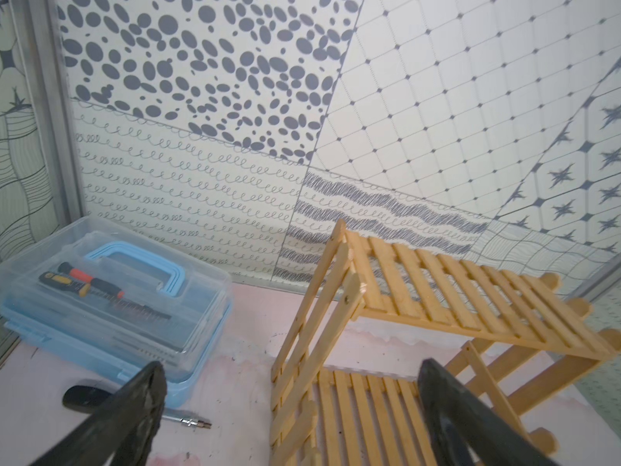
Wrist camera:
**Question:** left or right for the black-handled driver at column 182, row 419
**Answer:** left

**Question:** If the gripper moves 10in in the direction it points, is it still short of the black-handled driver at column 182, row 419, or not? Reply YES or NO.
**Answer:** NO

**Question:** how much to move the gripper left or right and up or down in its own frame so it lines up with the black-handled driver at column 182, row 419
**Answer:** 5.6in left / 10.8in down

